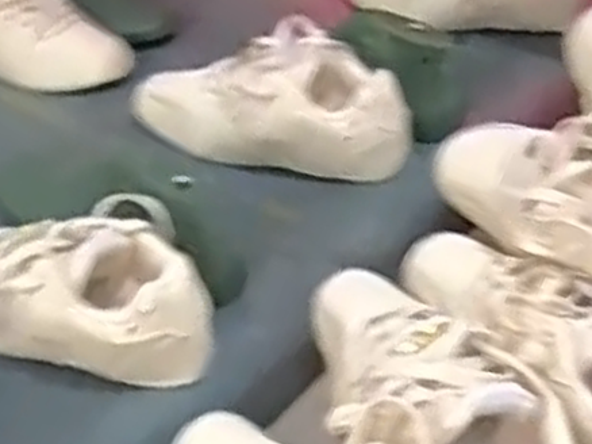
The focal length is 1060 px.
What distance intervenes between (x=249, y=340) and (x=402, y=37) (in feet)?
1.095

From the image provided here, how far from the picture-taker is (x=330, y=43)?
3.173 feet

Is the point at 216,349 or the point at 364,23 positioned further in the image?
the point at 364,23

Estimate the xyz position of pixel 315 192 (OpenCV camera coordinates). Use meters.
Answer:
(0.018, -0.026, 0.953)

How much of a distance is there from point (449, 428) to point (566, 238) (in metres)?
0.153

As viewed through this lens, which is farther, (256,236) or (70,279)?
(256,236)

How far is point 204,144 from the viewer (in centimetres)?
98.1

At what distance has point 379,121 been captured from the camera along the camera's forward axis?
0.932m

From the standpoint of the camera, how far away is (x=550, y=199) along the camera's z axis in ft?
2.194

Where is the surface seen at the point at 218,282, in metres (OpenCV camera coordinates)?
(-0.058, 0.045, 0.799)

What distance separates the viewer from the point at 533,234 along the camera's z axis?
2.180ft

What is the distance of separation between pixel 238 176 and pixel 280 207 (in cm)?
5.7

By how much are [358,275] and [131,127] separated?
0.414 meters

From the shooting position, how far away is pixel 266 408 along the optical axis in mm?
755

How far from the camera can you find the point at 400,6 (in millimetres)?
1175

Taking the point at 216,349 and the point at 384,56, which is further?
the point at 384,56

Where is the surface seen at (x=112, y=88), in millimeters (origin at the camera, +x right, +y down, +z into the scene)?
(-186, -135, 1107)

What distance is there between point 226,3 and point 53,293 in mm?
629

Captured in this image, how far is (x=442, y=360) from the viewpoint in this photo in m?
0.616

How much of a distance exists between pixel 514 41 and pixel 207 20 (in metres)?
0.355

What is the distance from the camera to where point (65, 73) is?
109.5 cm
